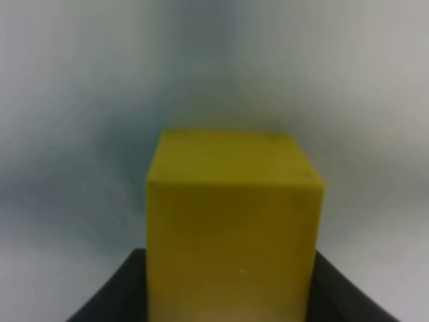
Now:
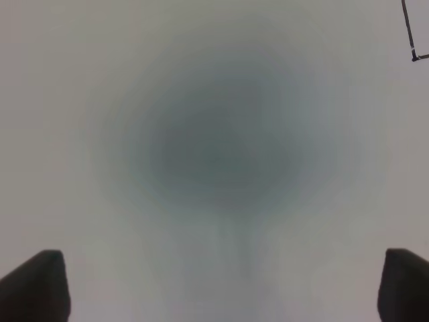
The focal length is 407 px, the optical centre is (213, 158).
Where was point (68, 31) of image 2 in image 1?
out of view
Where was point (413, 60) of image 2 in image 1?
out of view
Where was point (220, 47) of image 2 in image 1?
out of view
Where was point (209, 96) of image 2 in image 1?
out of view
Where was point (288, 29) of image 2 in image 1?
out of view
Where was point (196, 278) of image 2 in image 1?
out of view
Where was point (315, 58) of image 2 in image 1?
out of view
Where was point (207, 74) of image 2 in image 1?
out of view
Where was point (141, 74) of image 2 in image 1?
out of view
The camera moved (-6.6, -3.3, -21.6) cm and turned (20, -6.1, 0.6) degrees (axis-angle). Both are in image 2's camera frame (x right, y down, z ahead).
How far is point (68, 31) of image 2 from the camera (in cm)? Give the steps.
Same point in image 1: out of view, so can't triangulate
Depth by eye ≈ 35.6 cm
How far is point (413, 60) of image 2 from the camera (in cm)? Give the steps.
Same point in image 1: out of view, so can't triangulate
Depth by eye ≈ 33.1 cm
